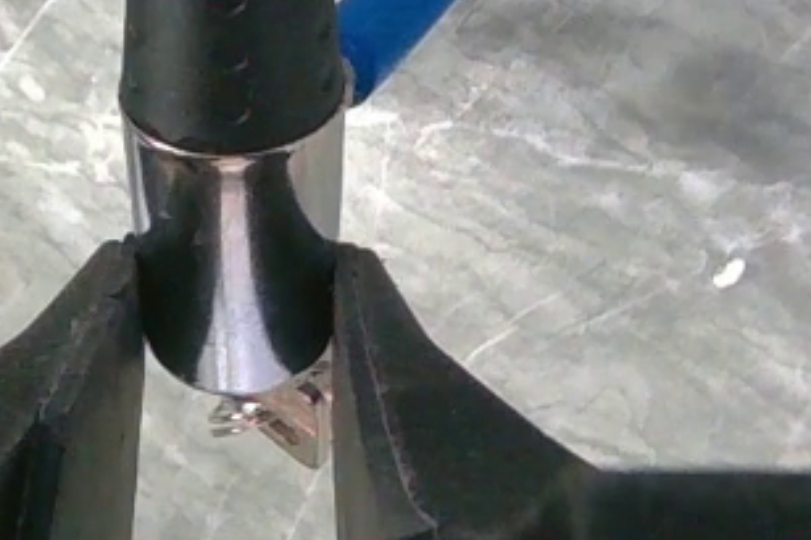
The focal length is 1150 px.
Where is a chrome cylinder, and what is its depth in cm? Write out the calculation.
Pixel: (230, 209)
Edges: (140, 262), (332, 252)
Size in the image = √((332 − 140)² + (262 − 252)²) = 192 px
Real size ≈ 2.2 cm
Depth = focal length × real size / size in the image = 1150 × 2.2 / 192 = 13.2 cm
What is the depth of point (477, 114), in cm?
26.5
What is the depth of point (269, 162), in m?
0.119
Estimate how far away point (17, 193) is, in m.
0.354
